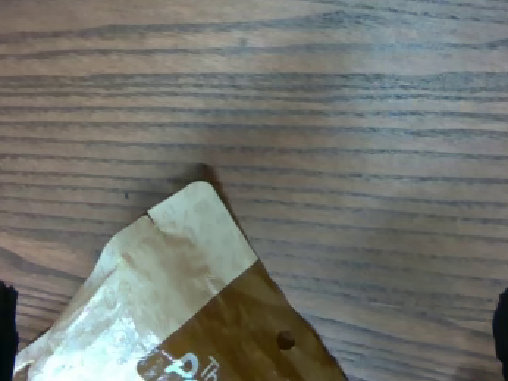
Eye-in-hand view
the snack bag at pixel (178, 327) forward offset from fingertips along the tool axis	0.06 metres
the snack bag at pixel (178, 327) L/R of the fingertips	left
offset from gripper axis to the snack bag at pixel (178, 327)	0.03 metres left and 0.07 metres down
